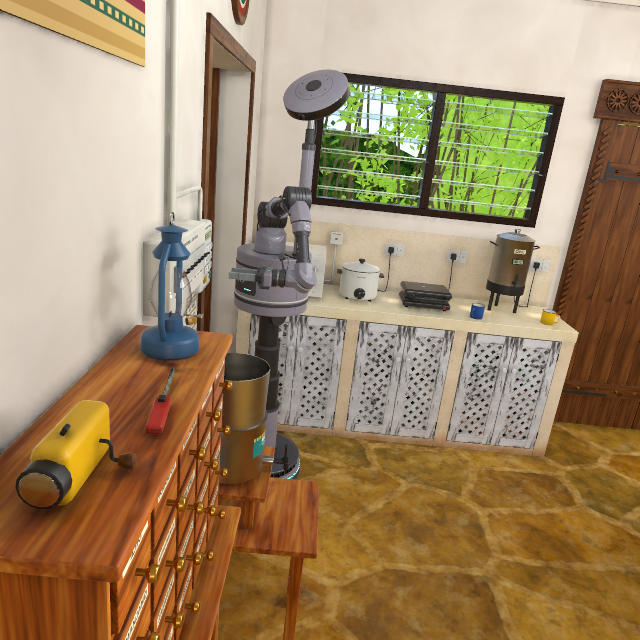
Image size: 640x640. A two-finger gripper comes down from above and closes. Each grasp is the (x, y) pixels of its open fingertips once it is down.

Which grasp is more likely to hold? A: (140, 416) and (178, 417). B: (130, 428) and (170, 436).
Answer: A

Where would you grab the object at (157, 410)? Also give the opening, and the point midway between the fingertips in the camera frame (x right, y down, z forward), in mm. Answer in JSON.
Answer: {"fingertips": [[145, 415], [173, 416]], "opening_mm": 47, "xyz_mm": [-278, 167, 925]}

